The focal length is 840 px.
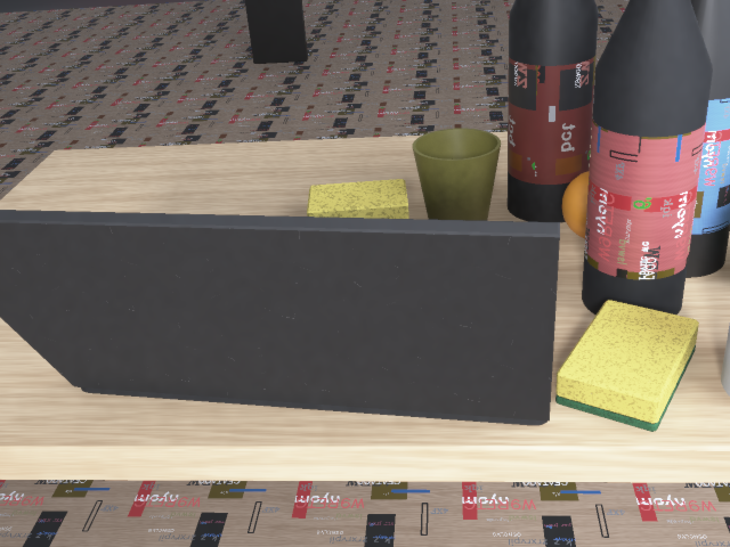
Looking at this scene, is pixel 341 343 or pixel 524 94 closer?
pixel 341 343

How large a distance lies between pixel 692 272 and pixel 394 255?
384mm

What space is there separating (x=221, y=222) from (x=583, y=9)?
439mm

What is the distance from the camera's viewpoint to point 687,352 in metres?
0.57

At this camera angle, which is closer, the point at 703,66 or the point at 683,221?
the point at 703,66

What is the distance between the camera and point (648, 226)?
59.1 cm

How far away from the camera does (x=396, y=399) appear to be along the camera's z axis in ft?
1.77

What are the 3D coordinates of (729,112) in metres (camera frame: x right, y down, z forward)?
(0.268, -0.119, 0.619)

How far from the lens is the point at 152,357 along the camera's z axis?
1.771 ft

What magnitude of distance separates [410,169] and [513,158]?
17.2 cm

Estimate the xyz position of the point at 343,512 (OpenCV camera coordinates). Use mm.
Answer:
(-34, 380, 1336)

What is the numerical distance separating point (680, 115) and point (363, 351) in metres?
0.26

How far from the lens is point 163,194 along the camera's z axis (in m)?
0.92

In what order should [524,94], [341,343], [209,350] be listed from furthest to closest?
1. [524,94]
2. [209,350]
3. [341,343]

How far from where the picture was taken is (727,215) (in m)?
0.67

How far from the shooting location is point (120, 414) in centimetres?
58.6

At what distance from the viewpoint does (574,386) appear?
54.5 cm
